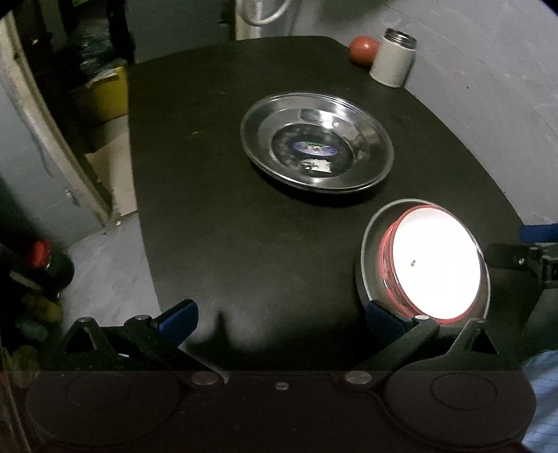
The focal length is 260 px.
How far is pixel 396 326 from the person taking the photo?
10.9 cm

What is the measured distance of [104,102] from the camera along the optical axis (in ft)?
3.87

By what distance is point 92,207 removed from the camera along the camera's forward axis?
88.6 centimetres

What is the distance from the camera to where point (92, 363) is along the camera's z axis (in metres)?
0.06

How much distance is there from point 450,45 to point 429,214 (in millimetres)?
358

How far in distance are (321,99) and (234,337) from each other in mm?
278

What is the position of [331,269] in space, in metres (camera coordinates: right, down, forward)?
(0.041, 0.027, 0.220)

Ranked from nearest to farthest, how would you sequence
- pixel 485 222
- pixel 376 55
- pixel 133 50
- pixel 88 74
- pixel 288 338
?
pixel 288 338
pixel 485 222
pixel 376 55
pixel 133 50
pixel 88 74

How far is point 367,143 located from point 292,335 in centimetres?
21.8

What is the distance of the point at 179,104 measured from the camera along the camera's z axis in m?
0.31

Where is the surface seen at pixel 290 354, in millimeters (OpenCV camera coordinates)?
(5, 88, 183)

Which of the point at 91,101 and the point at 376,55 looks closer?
the point at 376,55

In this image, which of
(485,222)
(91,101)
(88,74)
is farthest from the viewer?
(91,101)

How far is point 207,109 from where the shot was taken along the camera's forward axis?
0.31 m

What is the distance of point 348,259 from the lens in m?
0.23

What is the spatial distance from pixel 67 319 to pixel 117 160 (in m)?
0.87

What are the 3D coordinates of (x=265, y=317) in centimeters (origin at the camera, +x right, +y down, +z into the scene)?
(-1.4, 6.2, 19.5)

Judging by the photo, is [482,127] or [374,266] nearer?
[374,266]

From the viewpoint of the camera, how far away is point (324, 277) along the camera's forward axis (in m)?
0.22

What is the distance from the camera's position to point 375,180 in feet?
0.77

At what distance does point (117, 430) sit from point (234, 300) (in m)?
0.17

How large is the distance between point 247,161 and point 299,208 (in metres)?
0.08

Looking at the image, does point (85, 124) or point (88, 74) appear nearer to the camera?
point (88, 74)
